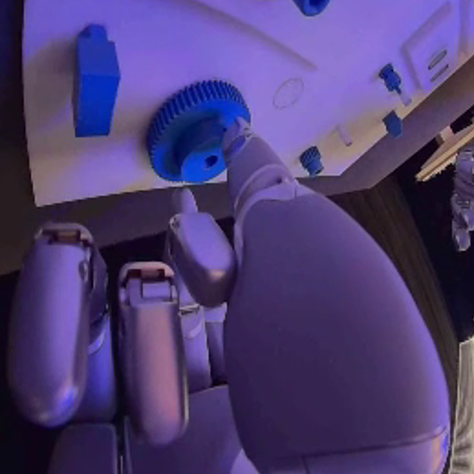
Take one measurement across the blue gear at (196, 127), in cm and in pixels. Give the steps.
True size ≈ 5.5 cm
Edges: (170, 180), (220, 80)
Size in pixels = √((220 - 170)² + (180 - 80)²) = 112 px
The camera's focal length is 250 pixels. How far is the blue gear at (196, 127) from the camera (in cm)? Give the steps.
Depth = focal length × true size / size in pixels = 250 × 5.5 / 112 = 12.3 cm
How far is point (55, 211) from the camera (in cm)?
13.0
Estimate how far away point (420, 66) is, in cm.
17.3
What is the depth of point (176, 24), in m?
0.08
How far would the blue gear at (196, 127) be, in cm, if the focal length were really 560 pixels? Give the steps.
Depth = focal length × true size / size in pixels = 560 × 5.5 / 112 = 27.5 cm
